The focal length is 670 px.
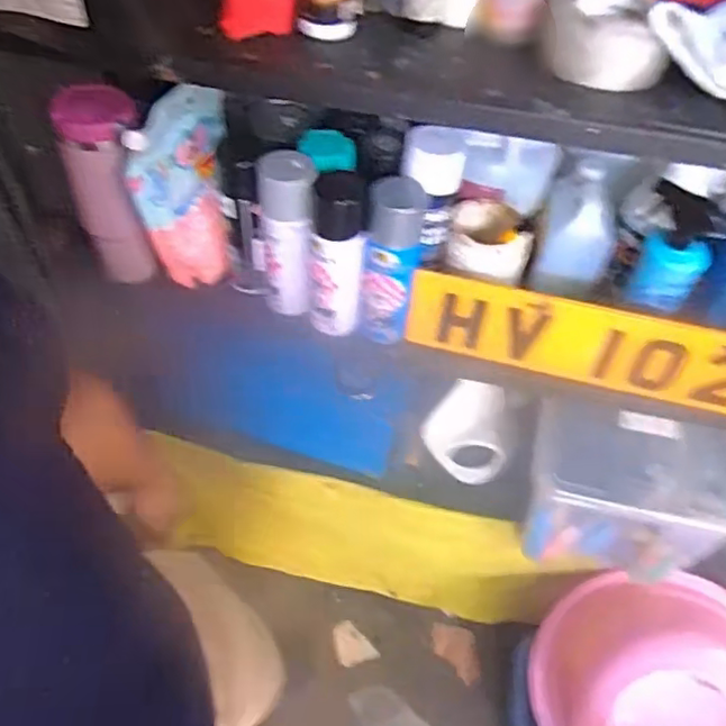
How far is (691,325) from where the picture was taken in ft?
2.44

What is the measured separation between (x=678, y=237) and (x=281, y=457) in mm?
684

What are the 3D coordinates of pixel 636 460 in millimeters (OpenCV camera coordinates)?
(368, 131, 904)

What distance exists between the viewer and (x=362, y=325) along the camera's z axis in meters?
0.84

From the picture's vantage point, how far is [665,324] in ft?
2.47

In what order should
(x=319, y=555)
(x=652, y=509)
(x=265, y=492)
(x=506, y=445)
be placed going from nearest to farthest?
(x=652, y=509) < (x=506, y=445) < (x=265, y=492) < (x=319, y=555)

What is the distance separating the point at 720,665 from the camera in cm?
92.9

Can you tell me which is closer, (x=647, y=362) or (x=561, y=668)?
(x=647, y=362)

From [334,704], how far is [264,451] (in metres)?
0.64

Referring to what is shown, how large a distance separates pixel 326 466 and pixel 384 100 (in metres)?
0.68

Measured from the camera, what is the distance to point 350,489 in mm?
1143

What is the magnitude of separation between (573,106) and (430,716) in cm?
125.6

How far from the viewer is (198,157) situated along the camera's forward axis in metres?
0.82

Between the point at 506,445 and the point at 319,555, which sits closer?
the point at 506,445

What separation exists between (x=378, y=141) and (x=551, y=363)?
341 mm

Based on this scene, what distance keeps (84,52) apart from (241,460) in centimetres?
70.4

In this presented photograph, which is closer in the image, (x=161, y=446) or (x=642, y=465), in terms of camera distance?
(x=642, y=465)

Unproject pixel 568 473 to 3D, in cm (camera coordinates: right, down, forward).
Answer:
(27.0, 14.6, 88.5)

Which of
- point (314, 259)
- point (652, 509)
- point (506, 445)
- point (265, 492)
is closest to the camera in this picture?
point (314, 259)

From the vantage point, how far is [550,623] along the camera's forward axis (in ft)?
3.87

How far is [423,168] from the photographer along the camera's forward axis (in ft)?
2.41

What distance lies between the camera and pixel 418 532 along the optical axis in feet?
3.82

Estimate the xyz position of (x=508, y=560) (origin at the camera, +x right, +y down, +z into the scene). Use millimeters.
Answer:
(253, 343, 1169)
